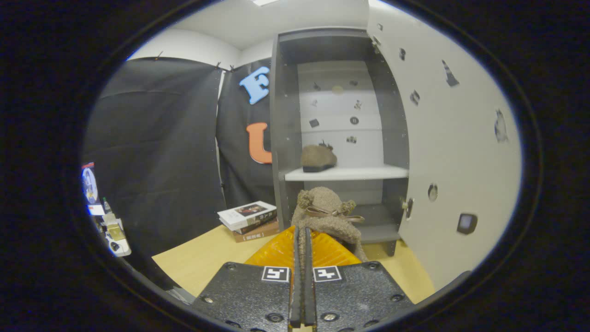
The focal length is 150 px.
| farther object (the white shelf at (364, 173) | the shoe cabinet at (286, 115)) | shoe cabinet |
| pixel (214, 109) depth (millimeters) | 980 |
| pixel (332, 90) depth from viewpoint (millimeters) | 579 |
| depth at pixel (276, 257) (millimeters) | 85 |
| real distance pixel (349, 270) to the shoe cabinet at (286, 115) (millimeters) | 477 |
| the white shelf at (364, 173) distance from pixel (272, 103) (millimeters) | 337 |
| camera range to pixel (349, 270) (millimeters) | 61 |
